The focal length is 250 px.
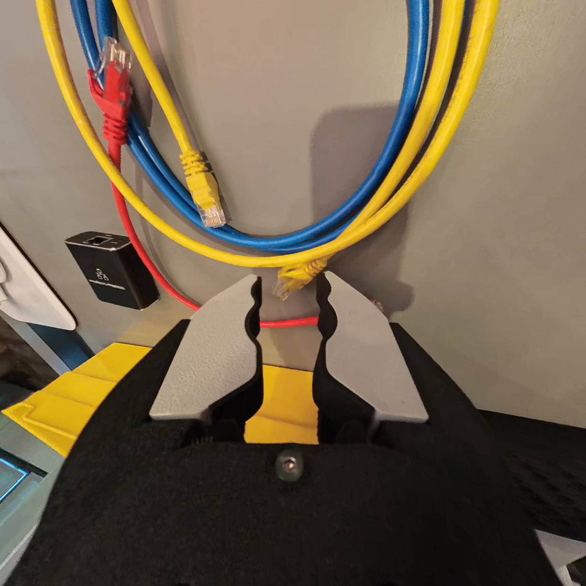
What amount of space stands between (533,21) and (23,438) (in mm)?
5207

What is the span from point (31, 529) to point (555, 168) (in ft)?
12.149

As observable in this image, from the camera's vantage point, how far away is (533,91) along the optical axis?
8.7 centimetres

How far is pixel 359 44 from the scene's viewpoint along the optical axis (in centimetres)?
9.4

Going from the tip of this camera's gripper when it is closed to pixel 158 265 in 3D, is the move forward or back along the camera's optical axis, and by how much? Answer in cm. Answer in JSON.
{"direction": "forward", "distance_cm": 5.6}

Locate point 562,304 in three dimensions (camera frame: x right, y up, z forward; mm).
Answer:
(134, -6, 122)

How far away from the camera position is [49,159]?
0.567 ft

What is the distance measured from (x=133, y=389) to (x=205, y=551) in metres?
0.044

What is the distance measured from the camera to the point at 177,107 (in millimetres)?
127

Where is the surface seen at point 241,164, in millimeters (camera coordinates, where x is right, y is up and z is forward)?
(-28, 70, 134)

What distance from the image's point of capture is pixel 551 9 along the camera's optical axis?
0.076 meters

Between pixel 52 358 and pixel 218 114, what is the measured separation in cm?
51.1

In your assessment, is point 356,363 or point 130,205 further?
point 130,205

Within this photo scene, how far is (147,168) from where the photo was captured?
0.456ft

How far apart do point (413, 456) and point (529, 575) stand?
0.021 m

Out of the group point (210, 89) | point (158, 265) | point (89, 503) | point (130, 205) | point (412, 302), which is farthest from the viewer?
point (158, 265)

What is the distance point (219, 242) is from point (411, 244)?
120mm

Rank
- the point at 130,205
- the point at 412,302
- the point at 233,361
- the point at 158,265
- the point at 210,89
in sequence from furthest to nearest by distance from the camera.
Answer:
the point at 158,265, the point at 130,205, the point at 412,302, the point at 210,89, the point at 233,361

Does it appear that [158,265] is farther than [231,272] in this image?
Yes

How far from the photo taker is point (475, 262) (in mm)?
124

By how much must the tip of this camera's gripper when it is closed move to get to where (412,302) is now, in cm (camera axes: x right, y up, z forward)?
(7.3, -1.4, 0.4)

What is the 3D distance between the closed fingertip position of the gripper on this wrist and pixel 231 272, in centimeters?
5.7

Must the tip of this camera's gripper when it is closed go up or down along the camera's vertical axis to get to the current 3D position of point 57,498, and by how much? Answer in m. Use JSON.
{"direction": "down", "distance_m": 0.048}

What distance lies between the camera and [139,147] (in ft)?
0.445

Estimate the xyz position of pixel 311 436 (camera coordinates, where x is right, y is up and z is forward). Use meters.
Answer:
(0.012, -0.094, 0.161)

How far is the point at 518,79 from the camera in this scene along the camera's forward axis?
3.40 inches

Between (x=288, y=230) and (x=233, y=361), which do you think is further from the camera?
(x=288, y=230)
